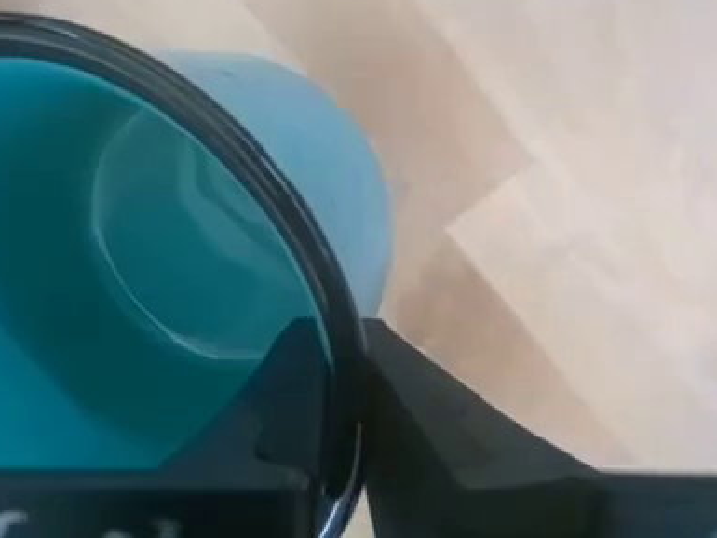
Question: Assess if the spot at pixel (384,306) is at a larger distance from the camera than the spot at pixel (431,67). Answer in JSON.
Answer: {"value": true}

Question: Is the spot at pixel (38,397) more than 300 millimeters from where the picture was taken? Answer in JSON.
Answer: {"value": false}

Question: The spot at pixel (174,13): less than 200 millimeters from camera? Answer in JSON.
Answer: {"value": false}

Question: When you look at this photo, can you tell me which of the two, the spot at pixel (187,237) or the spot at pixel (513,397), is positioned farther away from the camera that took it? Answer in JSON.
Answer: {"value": "spot at pixel (513,397)"}

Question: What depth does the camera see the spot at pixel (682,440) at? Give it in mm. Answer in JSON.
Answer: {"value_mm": 304}

